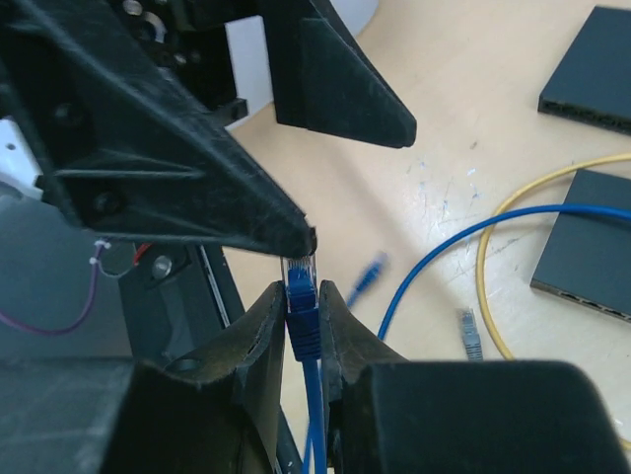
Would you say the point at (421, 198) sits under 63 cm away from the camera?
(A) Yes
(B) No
(A)
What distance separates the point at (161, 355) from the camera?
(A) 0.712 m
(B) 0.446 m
(B)
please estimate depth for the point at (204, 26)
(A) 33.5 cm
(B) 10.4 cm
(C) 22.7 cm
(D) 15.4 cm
(D)
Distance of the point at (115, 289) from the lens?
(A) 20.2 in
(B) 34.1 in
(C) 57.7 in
(A)
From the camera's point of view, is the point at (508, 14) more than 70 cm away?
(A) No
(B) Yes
(A)
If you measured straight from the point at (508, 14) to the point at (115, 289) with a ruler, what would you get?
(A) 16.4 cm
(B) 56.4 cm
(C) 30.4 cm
(B)
